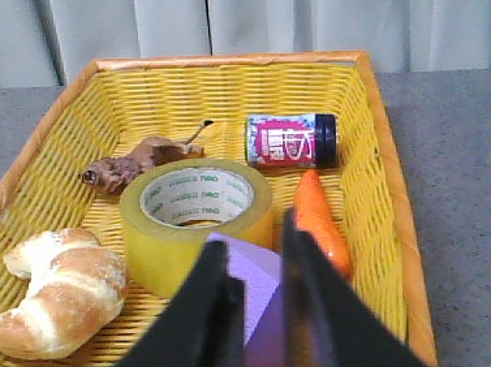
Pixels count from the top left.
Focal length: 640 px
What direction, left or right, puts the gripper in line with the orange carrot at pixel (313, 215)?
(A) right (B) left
(A) right
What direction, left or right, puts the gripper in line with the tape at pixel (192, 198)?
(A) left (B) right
(A) left
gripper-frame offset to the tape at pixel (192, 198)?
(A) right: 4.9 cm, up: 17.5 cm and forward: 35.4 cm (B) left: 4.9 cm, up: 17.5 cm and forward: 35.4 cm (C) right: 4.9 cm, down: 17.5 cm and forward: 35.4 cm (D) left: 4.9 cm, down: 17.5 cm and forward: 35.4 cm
(D) left: 4.9 cm, down: 17.5 cm and forward: 35.4 cm
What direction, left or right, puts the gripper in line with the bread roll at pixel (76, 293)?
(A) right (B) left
(B) left
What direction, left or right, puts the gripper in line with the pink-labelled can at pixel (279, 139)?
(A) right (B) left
(A) right
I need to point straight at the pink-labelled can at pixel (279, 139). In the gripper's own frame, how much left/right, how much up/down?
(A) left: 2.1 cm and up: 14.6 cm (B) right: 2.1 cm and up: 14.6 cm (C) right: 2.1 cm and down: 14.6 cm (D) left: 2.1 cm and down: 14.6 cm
(C) right: 2.1 cm and down: 14.6 cm
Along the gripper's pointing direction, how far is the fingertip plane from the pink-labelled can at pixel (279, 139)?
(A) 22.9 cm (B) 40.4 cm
(B) 40.4 cm
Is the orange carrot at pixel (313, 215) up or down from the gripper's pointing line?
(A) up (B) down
(B) down
